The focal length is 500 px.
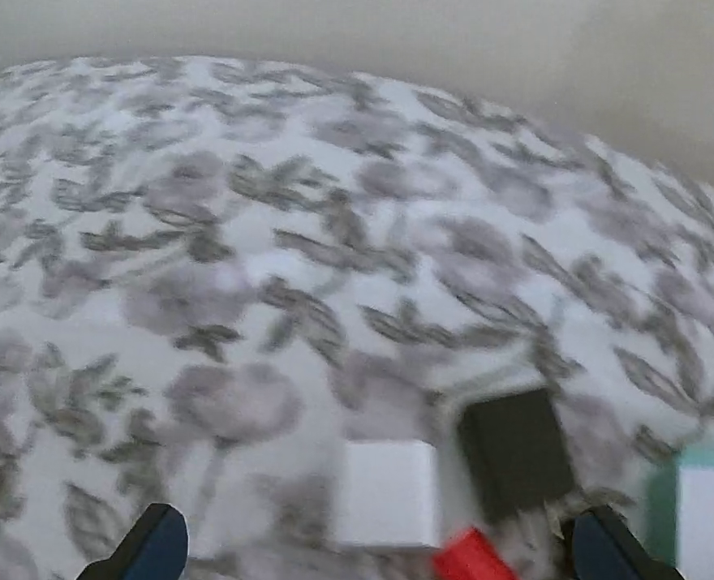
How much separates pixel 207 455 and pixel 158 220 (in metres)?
0.169

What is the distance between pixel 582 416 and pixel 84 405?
9.86 inches

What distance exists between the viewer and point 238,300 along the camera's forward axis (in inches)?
10.43

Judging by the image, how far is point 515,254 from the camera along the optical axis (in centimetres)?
28.8

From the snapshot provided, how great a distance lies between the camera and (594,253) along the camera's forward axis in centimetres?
29.1

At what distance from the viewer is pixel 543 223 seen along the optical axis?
307mm

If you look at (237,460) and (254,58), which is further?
(254,58)

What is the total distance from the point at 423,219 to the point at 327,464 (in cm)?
16.3

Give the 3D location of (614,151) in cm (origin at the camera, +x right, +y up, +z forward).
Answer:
(21.2, 12.4, 36.9)

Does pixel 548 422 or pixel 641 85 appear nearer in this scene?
pixel 548 422

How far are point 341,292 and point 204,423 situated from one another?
0.100 m

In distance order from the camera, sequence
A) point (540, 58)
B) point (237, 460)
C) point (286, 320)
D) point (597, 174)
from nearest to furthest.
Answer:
1. point (237, 460)
2. point (286, 320)
3. point (597, 174)
4. point (540, 58)

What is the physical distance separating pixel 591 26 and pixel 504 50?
8.3cm

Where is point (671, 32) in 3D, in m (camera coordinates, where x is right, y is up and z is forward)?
(0.255, 0.230, 0.318)

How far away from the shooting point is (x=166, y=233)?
30.2cm

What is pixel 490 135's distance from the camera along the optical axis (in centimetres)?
37.0

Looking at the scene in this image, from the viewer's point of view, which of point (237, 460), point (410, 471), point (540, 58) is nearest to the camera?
point (410, 471)

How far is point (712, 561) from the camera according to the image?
16.7 cm

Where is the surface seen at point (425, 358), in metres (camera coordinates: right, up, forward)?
(0.034, -0.034, 0.242)

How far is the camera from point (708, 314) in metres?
0.262

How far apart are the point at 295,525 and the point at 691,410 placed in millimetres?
213

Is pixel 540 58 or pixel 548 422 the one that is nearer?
pixel 548 422

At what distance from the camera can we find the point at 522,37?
0.383 m
